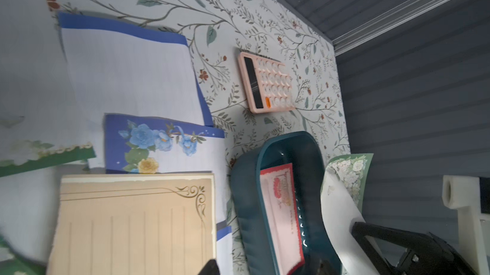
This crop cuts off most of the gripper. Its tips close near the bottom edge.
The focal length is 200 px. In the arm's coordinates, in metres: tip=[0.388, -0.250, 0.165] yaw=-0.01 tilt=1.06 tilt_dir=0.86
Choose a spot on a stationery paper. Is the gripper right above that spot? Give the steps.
Stationery paper: at (134, 244)
Where the gripper would land: (151, 242)
Gap right in the picture ≈ -0.012 m
Gap up in the picture ≈ -0.001 m
Picture right, in the arm's axes = (cos(yaw), sin(yaw)) = (cos(-0.01), sin(-0.01)) = (1.000, -0.010)
Picture up, in the arm's axes = (-sin(yaw), cos(yaw)) = (0.010, 1.000)
Move = gap right · picture right + gap up · picture up = -0.012 · (1.000, -0.010) + (-0.001) · (0.010, 1.000) = (-0.012, -0.001) m
New position = tip + move = (0.388, -0.250) + (-0.012, -0.001) = (0.376, -0.251) m
Distance to move = √((-0.012)² + (-0.001)²) = 0.012 m
Lined up (within 0.02 m)? 0.012 < 0.02, so yes
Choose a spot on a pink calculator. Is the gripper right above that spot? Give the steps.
Pink calculator: at (266, 78)
Where the gripper would land: (151, 242)
Gap right in the picture ≈ 0.139 m
Gap up in the picture ≈ 0.224 m
Picture right, in the arm's axes = (cos(yaw), sin(yaw)) = (cos(-0.01), sin(-0.01)) = (1.000, -0.010)
Picture up, in the arm's axes = (-sin(yaw), cos(yaw)) = (0.010, 1.000)
Move = gap right · picture right + gap up · picture up = 0.139 · (1.000, -0.010) + 0.224 · (0.010, 1.000) = (0.141, 0.223) m
New position = tip + move = (0.388, -0.250) + (0.141, 0.223) = (0.529, -0.027) m
Distance to move = √(0.141² + 0.223²) = 0.264 m
Lined up (within 0.02 m)? 0.264 ≥ 0.02, so no
